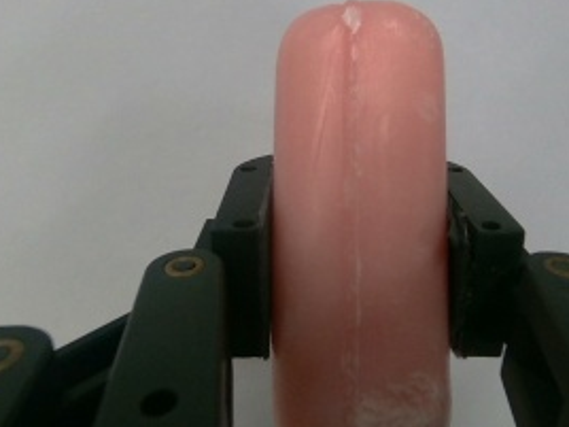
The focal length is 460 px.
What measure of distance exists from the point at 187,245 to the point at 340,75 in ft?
0.275

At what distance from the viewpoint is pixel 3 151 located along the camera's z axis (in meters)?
0.147

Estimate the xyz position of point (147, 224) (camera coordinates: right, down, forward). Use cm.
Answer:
(-4.2, 0.3, 14.6)

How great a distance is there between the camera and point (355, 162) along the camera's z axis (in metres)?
0.079

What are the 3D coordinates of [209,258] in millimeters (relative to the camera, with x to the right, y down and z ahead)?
(-13, 8, 81)

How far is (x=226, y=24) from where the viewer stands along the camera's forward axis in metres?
0.154

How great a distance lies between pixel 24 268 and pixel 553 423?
0.141 metres

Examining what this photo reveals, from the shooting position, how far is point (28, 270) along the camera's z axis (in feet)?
0.470

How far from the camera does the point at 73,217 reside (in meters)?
0.145

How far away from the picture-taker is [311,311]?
0.082 metres

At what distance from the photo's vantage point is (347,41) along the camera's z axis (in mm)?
80

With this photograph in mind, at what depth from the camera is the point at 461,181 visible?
0.095 m

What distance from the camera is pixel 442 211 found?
0.083 metres

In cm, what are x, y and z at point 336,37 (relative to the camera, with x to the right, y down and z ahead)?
(0.9, -3.1, 8.0)

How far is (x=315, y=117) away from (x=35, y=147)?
106 millimetres

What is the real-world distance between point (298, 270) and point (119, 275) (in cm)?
8.0

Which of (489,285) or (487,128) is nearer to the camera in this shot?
(489,285)

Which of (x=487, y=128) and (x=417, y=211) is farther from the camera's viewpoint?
(x=487, y=128)

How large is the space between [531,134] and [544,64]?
26 millimetres

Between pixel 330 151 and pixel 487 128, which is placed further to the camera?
pixel 487 128

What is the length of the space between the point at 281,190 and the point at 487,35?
11.5cm
